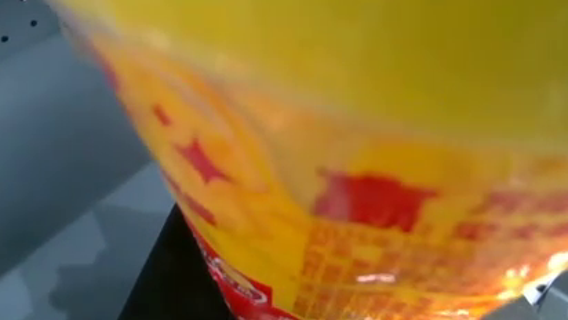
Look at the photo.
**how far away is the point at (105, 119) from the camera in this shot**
31.1 centimetres

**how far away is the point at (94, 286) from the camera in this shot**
24.8 centimetres

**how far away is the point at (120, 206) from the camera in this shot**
27.7 centimetres

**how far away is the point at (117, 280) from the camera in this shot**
25.2 centimetres

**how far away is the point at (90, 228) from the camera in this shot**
26.5 centimetres

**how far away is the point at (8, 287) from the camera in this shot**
24.0 centimetres

